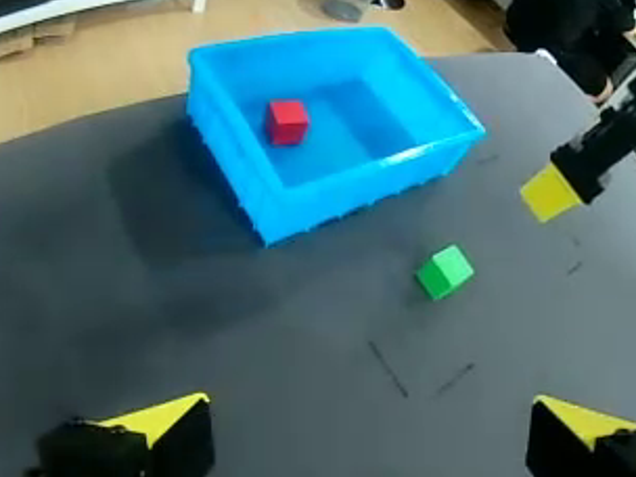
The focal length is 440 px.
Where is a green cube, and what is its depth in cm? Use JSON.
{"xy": [448, 268], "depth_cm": 34.8}
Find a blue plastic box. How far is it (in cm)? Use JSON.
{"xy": [388, 126], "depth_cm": 45.5}
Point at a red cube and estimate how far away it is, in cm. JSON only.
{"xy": [287, 118], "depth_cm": 36.3}
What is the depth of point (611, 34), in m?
1.684
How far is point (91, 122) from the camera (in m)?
0.326
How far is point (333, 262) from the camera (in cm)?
34.5
